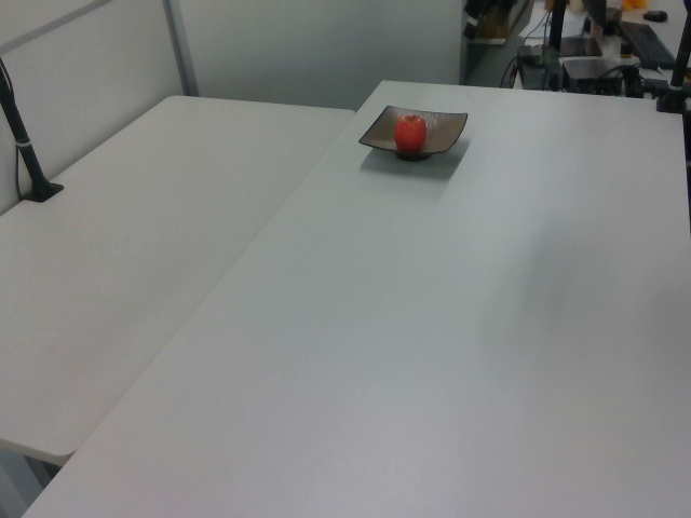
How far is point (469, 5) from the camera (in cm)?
101.8
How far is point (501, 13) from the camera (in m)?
1.114
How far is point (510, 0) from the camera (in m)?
1.095
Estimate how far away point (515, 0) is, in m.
1.087
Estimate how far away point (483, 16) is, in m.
1.033
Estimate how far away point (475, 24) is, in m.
1.044
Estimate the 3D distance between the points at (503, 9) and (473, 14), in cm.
12.0
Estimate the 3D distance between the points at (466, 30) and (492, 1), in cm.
5.9
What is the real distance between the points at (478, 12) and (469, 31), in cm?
5.1
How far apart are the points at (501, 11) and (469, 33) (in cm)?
10.0
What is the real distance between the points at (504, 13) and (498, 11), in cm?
1.3
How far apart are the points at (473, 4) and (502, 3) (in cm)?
9.7
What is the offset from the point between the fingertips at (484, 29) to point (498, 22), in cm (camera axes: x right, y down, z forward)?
2.9, -2.2, 2.5
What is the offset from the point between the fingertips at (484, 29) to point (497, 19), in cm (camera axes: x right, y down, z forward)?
2.7, -2.5, 2.4
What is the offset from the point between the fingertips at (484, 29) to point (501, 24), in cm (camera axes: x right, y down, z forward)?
3.4, -1.7, 2.3
